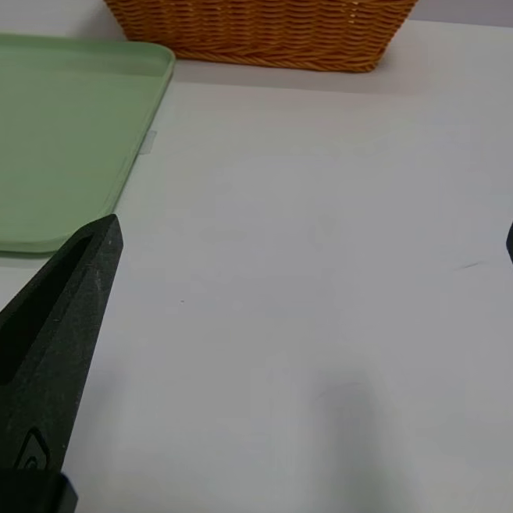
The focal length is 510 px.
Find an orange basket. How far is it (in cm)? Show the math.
Pixel: (284, 17)
Endpoints: (117, 19), (404, 19)
Span in pixels = 404 - 117 = 287 px
True span: about 24.0 cm
Distance from the camera = focal length * true span / span in pixels = 510 * 24.0 / 287 = 42.6 cm
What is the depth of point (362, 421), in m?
0.20
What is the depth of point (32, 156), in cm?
32.2
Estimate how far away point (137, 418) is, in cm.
19.6
